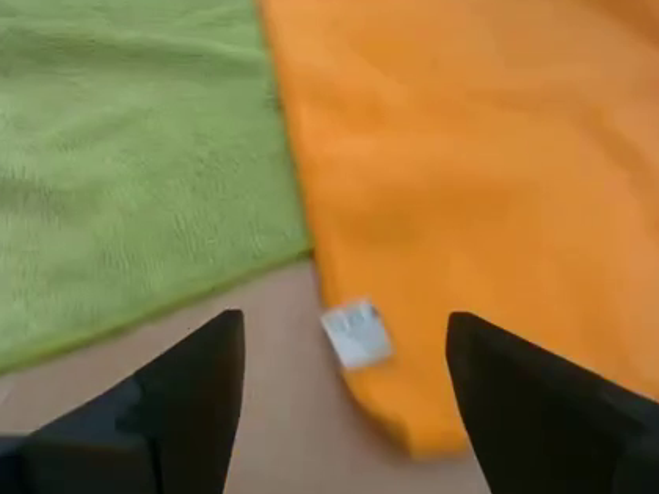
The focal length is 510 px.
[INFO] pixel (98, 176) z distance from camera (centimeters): 19.1
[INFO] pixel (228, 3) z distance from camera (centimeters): 24.3
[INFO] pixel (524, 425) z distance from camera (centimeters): 7.2
